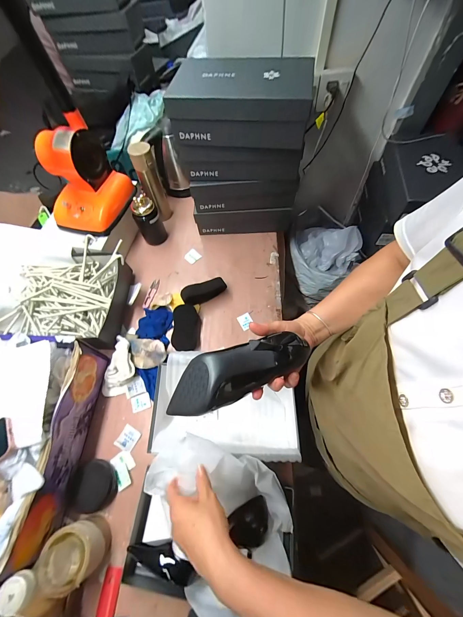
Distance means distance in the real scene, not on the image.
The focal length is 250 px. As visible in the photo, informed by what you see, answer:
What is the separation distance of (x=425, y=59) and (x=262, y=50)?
78.6cm

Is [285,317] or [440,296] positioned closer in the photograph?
[440,296]

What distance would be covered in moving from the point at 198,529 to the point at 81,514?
369 mm

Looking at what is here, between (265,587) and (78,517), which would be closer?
(265,587)

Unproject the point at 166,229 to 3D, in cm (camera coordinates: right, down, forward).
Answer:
(-22.4, -27.3, 84.6)

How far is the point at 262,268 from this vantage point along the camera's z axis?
30.05 inches

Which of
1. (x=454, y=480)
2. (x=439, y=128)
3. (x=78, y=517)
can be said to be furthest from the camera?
(x=439, y=128)

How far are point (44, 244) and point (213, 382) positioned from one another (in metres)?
0.692

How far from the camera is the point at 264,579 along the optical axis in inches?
10.23

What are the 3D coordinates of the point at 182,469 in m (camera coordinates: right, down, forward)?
(-0.077, 0.254, 0.389)

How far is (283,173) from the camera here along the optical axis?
62.5 centimetres

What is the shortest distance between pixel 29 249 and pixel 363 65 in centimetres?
102.3

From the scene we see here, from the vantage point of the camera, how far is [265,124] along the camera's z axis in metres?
0.509

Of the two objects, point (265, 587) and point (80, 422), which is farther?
point (80, 422)

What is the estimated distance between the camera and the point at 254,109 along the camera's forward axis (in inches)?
19.06

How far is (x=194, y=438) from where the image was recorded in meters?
0.417

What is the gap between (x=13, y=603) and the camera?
327 millimetres

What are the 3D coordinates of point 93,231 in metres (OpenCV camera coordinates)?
(-0.394, -0.220, 0.702)

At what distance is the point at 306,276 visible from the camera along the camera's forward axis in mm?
877

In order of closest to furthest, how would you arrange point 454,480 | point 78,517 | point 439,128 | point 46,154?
point 454,480 → point 78,517 → point 46,154 → point 439,128

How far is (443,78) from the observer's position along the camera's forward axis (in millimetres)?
648

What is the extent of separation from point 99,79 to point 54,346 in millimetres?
1043

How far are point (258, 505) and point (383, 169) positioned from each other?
0.997 meters
